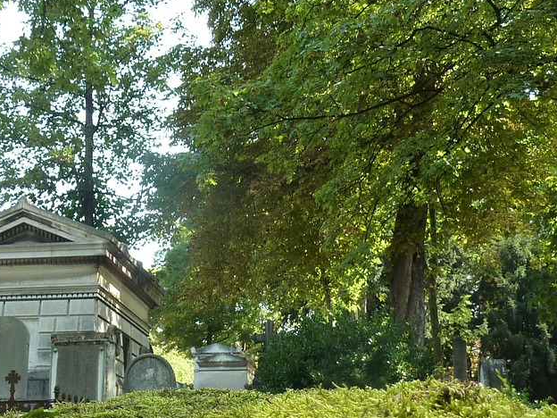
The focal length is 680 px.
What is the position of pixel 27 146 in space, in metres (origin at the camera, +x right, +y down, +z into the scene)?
(-9.30, -2.35, 24.71)

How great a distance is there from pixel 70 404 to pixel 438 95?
7.91 meters

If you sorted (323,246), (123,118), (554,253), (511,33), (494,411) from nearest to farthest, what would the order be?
(494,411) → (511,33) → (323,246) → (554,253) → (123,118)

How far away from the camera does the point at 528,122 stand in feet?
37.5

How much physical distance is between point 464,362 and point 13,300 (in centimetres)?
1355

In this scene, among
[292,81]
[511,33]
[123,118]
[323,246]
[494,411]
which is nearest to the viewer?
[494,411]

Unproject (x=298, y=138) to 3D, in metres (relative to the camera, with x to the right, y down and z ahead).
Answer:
(0.29, -1.09, 11.23)

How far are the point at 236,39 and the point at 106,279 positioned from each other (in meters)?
6.96

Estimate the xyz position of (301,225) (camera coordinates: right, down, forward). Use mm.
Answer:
(480, 400, 15753)

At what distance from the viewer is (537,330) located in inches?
1104

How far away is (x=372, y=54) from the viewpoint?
945 centimetres

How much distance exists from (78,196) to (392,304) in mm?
12847

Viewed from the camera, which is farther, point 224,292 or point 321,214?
point 224,292

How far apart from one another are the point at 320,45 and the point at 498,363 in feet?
69.4

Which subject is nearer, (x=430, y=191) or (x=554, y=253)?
(x=430, y=191)

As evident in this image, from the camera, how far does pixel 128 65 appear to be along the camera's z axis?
25.0 meters

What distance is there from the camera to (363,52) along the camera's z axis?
954 centimetres

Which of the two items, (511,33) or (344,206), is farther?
(344,206)

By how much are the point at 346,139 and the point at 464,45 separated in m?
2.08

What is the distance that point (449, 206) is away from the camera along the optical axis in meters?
14.7

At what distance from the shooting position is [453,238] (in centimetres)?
1557

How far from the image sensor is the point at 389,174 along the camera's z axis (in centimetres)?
1023

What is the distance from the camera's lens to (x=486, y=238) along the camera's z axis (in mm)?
16000
